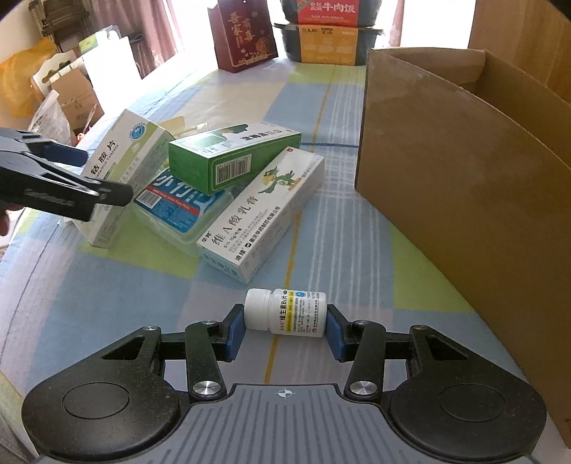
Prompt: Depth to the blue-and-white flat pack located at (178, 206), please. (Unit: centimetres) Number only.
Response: 18.3

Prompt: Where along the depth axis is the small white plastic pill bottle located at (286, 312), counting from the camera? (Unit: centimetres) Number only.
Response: 12.3

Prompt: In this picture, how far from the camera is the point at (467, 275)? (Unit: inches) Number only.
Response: 5.7

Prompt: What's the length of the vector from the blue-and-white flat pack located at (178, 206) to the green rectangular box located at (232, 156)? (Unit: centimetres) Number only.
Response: 5.3

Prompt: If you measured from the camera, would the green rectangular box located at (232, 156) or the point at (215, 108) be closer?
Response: green rectangular box located at (232, 156)

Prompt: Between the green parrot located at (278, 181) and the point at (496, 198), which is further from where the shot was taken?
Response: green parrot located at (278, 181)

